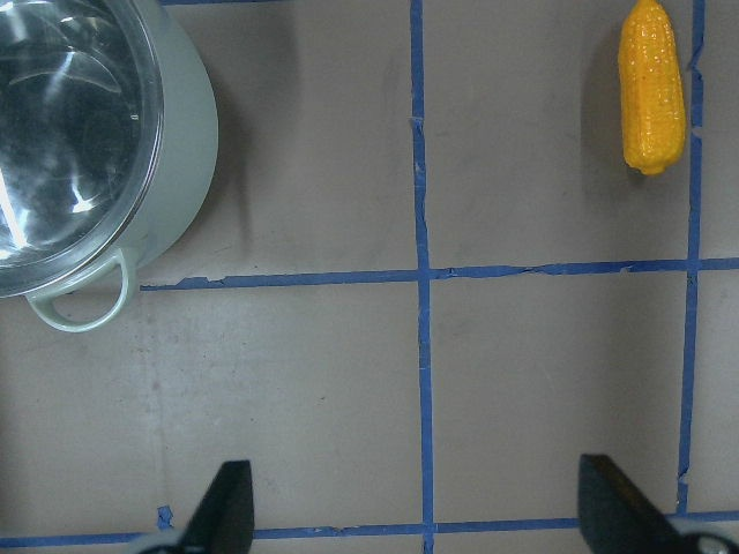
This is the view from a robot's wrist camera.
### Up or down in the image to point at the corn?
up

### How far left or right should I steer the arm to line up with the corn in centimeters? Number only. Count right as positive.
+20.6

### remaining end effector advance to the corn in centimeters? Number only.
27.1

